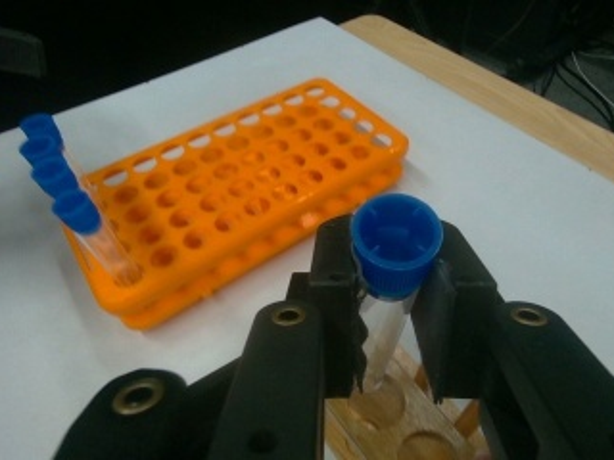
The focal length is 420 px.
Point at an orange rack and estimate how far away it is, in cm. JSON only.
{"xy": [215, 198], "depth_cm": 29.3}
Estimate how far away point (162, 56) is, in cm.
113.1
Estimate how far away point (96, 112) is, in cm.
43.5
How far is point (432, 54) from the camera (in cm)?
54.2
